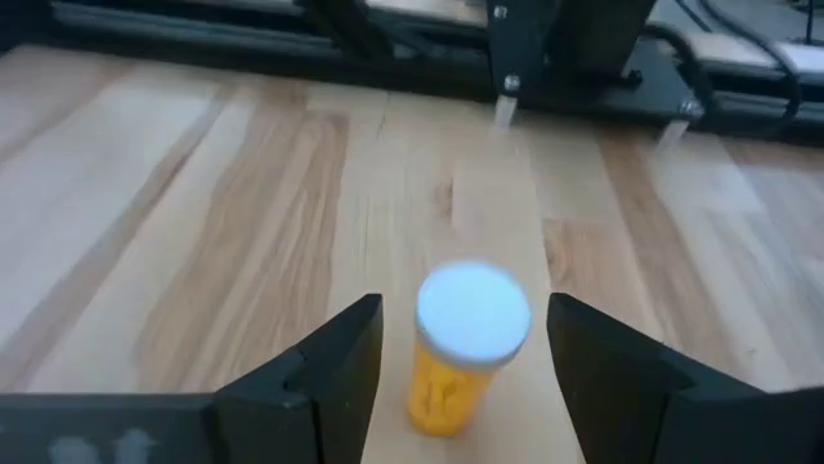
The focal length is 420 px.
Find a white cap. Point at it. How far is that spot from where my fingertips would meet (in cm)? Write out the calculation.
Where the fingertips would meet: at (454, 305), depth ≈ 10.9 cm
White cap: at (473, 316), depth ≈ 9.4 cm
Ahead = object depth − fingertip depth = 9.4 − 10.9 = -1.5 cm
Right of the fingertips ≈ 0.3 cm
Down from the fingertips ≈ 0.0 cm
Distance = √(ahead² + right² + down²) = √((-1.5)² + 0.3² + 0.0²) = 1.5 cm
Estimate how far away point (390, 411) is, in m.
0.137
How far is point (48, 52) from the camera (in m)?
0.263
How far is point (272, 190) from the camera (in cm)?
20.0
